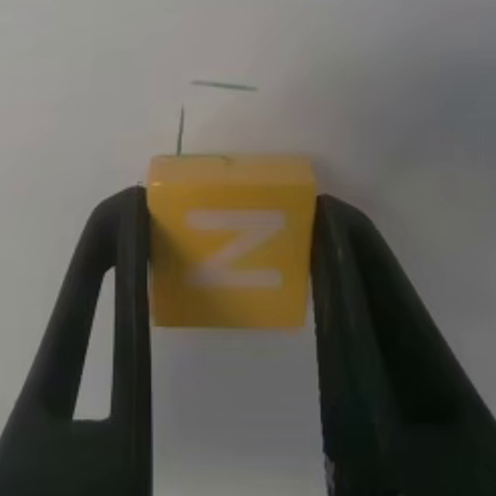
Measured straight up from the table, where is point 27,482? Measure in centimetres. Its height is 7.7cm.
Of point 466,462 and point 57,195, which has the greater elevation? Point 466,462 is higher.
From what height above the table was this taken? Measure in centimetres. The camera is at 13.0cm.
